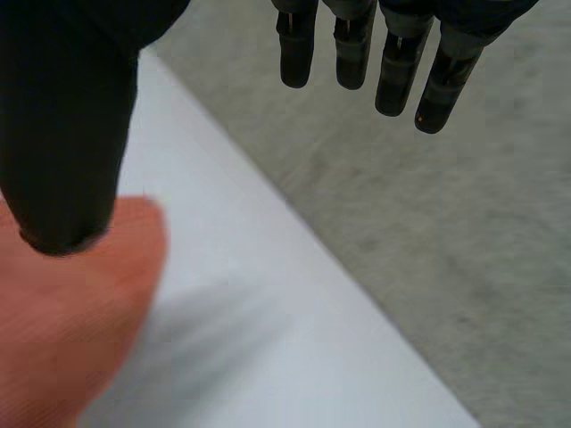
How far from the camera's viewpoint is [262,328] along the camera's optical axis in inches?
16.20

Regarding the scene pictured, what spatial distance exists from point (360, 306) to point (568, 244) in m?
0.332

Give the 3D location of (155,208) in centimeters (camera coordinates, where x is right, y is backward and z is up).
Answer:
(-14.9, -41.2, 0.3)

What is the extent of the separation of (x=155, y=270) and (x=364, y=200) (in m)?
0.428

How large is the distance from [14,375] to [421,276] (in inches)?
22.83

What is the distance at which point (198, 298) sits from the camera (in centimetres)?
37.9

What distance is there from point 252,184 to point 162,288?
1.238ft

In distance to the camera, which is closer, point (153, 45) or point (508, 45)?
point (508, 45)

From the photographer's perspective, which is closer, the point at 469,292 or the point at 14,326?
the point at 14,326

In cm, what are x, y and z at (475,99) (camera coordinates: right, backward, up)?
(31.3, -56.7, 18.2)

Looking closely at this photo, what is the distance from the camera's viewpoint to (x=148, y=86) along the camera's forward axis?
0.705m

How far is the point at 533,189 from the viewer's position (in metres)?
0.539

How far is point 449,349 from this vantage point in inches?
24.08

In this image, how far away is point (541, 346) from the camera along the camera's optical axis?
549 millimetres

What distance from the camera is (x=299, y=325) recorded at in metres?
0.464

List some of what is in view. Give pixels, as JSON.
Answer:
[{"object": "towel", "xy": [63, 330]}]

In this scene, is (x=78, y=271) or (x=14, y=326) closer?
(x=14, y=326)

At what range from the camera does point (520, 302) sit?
0.558 meters
